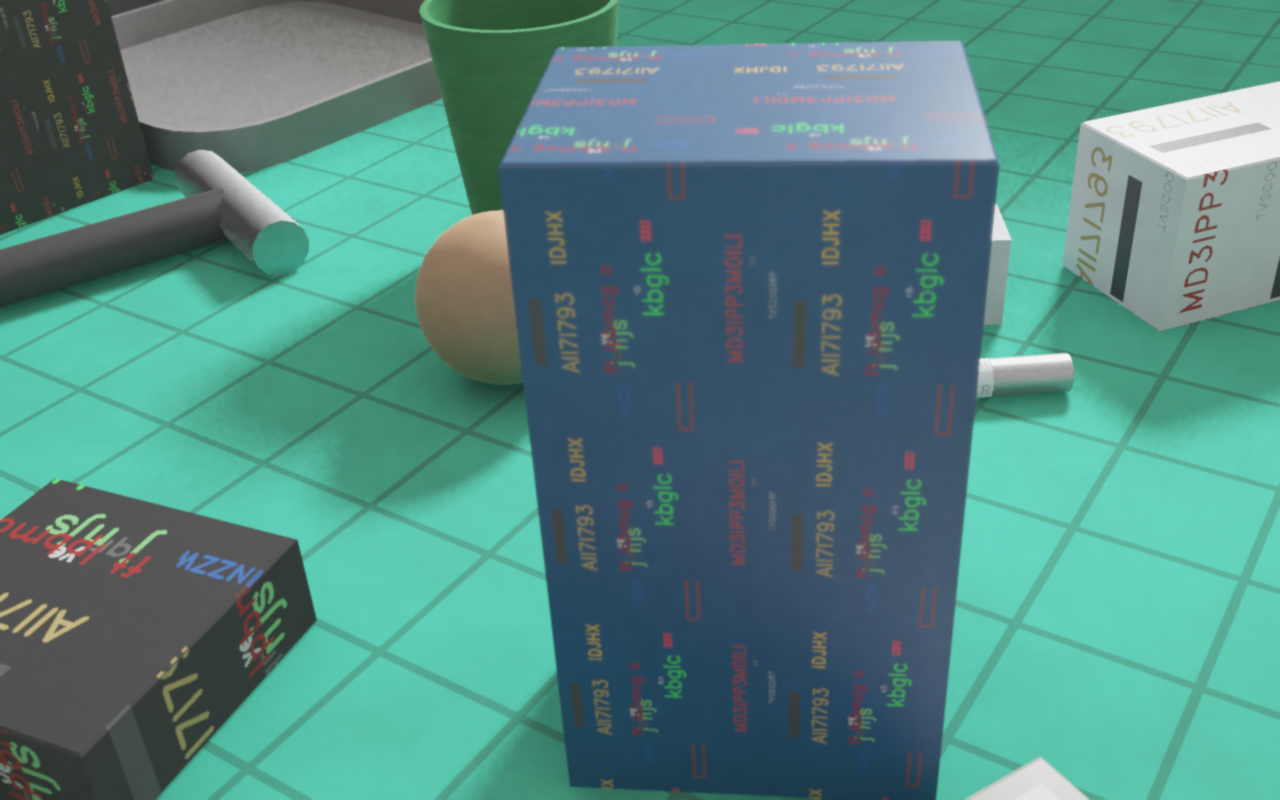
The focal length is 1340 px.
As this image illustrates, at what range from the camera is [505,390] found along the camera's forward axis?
52.3cm

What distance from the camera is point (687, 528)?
0.303m

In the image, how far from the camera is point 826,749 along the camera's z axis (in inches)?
13.24

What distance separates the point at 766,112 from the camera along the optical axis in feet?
0.902

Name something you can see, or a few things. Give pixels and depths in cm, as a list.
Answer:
- hammer [160,234]: 62.1 cm
- battery [1025,375]: 49.3 cm

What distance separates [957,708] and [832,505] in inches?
4.26

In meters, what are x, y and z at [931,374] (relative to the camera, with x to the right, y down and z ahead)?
(0.060, -0.005, 0.274)

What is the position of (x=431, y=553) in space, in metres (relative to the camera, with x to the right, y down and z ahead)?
(-0.068, 0.050, 0.441)

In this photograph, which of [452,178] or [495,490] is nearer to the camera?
[495,490]

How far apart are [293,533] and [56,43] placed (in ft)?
1.134

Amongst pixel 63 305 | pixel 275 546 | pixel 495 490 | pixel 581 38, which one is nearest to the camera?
pixel 275 546

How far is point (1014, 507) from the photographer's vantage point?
17.53 inches

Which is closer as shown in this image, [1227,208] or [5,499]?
[5,499]

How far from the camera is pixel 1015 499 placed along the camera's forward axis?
449mm

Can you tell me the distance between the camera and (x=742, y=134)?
0.872ft

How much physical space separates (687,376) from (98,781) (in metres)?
0.185

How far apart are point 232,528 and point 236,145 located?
0.371 metres

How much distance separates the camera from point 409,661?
1.306 ft
